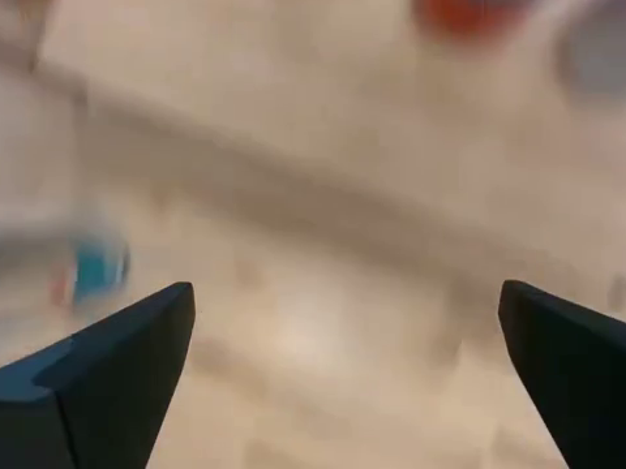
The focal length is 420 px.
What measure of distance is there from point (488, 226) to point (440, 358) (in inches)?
3.93

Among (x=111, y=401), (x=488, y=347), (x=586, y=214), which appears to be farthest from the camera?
(x=488, y=347)

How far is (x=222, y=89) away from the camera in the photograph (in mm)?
250

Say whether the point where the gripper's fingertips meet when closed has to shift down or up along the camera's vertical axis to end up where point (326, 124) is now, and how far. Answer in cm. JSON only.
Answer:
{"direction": "up", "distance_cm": 8.3}

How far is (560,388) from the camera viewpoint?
0.090 m

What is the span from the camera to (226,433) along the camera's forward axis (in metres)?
0.298

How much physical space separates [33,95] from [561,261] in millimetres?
369

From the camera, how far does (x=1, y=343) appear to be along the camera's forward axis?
0.307 m

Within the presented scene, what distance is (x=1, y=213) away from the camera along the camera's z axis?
30.5 cm

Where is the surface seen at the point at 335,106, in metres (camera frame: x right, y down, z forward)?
(0.013, -0.075, 0.248)

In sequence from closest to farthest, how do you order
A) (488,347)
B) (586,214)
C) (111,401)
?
(111,401) < (586,214) < (488,347)

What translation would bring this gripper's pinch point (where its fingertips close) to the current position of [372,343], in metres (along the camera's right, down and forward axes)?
(0.030, 0.057, 0.182)

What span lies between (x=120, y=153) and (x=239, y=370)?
17.5 centimetres

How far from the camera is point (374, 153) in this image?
0.249 meters

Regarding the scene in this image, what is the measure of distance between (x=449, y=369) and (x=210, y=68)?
0.247m

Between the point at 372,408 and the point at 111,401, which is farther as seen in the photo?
the point at 372,408

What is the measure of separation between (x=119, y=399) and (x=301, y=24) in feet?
0.757

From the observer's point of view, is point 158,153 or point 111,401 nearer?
point 111,401

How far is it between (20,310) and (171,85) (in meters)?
0.200

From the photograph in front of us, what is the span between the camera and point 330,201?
29.0 centimetres

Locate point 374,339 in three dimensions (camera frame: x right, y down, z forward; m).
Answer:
(0.042, 0.072, 0.291)

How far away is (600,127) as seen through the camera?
9.50 inches

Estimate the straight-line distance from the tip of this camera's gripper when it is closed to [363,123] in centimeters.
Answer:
16.3

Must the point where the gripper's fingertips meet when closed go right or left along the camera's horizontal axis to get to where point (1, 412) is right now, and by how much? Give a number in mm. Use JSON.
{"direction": "left", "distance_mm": 46}

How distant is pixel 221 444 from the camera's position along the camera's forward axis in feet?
0.979

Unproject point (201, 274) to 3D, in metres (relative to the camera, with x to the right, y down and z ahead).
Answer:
(-0.078, 0.028, 0.297)
